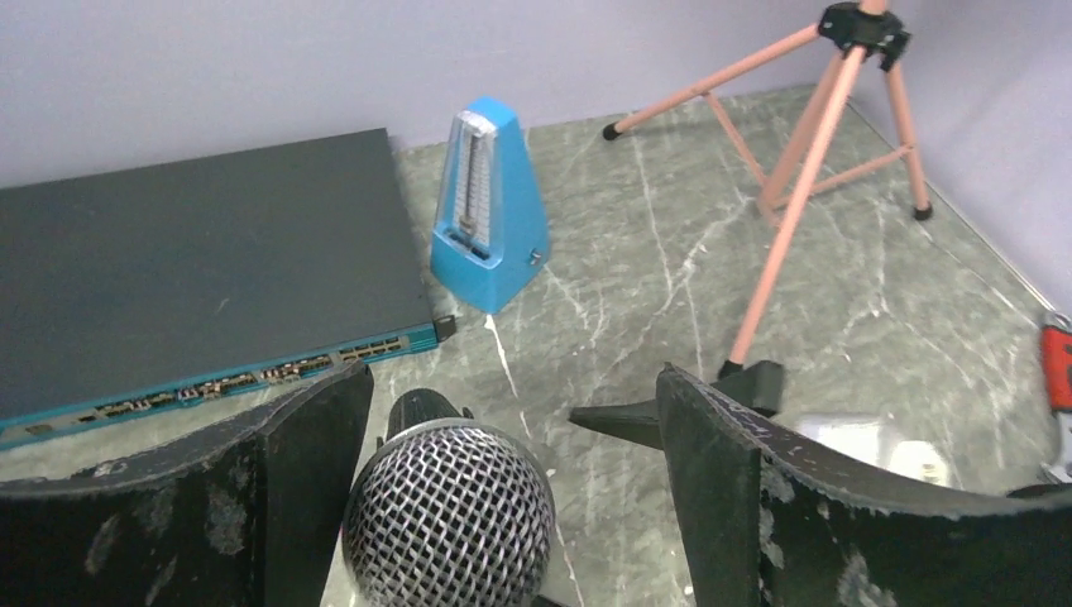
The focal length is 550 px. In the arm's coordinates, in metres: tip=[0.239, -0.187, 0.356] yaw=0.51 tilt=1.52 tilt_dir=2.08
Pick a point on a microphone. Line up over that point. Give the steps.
Microphone: pixel (448, 524)
Where the gripper would land: (494, 584)
Error right in the image: about -0.012 m
Error up in the image: about -0.044 m (as if seen from straight overhead; perspective puts the point's pixel above the landing spot)
Image right, in the arm's axes = (cos(yaw), sin(yaw)) = (cos(0.51), sin(0.51)) = (0.873, 0.488)
Image up, in the arm's axes = (-sin(yaw), cos(yaw)) = (-0.488, 0.873)
Move = error right * image right + error up * image up = -0.012 * (0.873, 0.488) + (-0.044) * (-0.488, 0.873) = (0.011, -0.044) m
Goal = tip + move = (0.239, -0.187) + (0.011, -0.044) = (0.250, -0.231) m
Distance to move = sqrt(0.011^2 + (-0.044)^2) = 0.045 m
Lined up already (within 0.02 m)? 0.045 >= 0.02, so no
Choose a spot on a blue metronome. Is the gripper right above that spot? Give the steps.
Blue metronome: pixel (489, 233)
Where the gripper would land: (494, 584)
Error right in the image: about -0.021 m
Error up in the image: about 0.280 m
Image right, in the arm's axes = (cos(yaw), sin(yaw)) = (cos(0.51), sin(0.51)) = (0.873, 0.488)
Image up, in the arm's axes = (-sin(yaw), cos(yaw)) = (-0.488, 0.873)
Move = error right * image right + error up * image up = -0.021 * (0.873, 0.488) + 0.280 * (-0.488, 0.873) = (-0.155, 0.234) m
Goal = tip + move = (0.239, -0.187) + (-0.155, 0.234) = (0.084, 0.047) m
Distance to move = sqrt((-0.155)^2 + 0.234^2) = 0.281 m
Lined up (within 0.02 m)? 0.281 >= 0.02, so no
